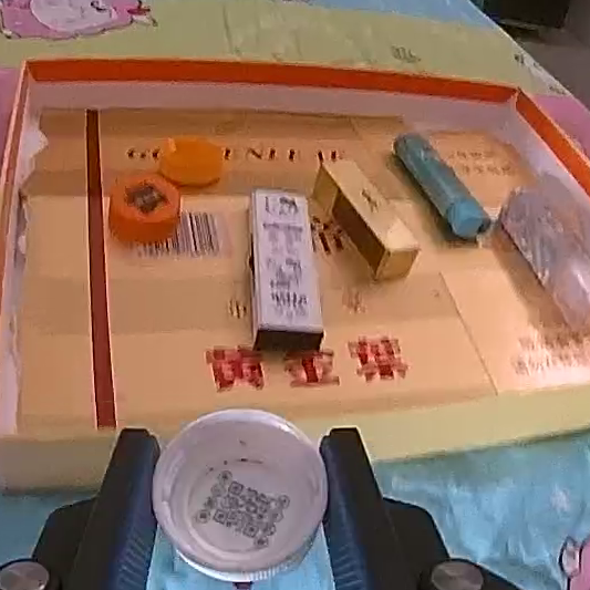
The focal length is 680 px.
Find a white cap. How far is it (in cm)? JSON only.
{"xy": [240, 486], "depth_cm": 11.7}
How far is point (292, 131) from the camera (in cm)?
36.8
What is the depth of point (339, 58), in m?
0.460
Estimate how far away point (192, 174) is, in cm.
30.9
